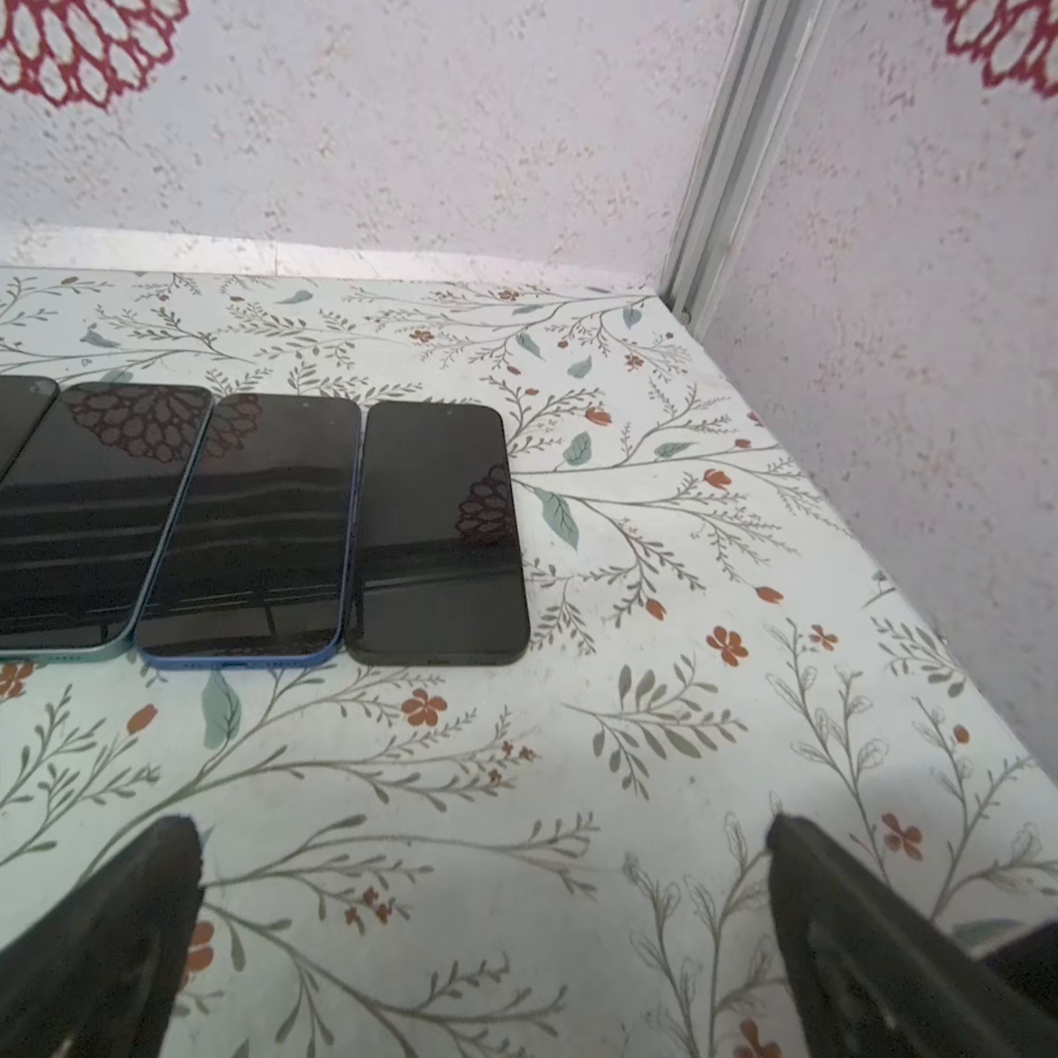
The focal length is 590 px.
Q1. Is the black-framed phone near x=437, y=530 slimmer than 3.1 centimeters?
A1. Nope.

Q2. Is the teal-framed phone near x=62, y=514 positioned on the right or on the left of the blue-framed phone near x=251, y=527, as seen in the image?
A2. Left.

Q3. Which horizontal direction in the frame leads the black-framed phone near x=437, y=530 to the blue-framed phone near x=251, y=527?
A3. Left.

